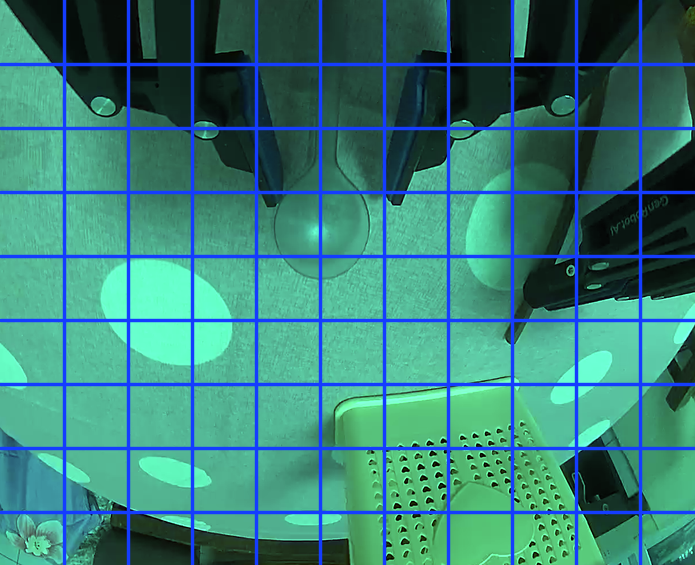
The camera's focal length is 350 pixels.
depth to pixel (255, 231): 5.5 inches
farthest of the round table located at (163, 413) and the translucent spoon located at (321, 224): the round table
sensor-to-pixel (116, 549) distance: 15.1 inches
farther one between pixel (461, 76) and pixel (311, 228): pixel (311, 228)
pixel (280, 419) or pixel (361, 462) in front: pixel (361, 462)
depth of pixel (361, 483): 6.6 inches
